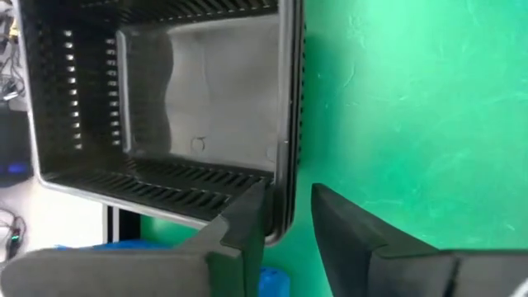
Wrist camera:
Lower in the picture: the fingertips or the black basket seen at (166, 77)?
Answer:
The fingertips
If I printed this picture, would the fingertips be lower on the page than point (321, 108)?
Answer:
Yes
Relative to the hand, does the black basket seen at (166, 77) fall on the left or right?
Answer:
Left
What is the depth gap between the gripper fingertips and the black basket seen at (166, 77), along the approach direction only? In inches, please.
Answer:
About 3.5 in
